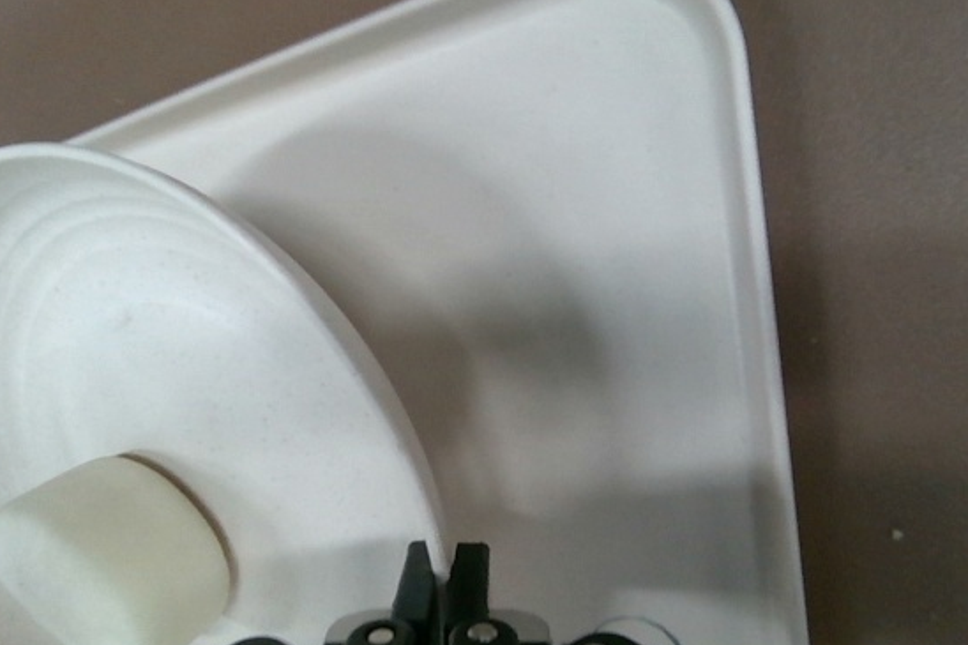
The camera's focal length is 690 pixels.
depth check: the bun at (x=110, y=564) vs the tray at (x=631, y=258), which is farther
The bun.

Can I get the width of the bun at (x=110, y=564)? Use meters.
0.062 m.

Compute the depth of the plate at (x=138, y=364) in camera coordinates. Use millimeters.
197 mm.

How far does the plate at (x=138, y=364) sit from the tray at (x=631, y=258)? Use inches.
5.6 in.

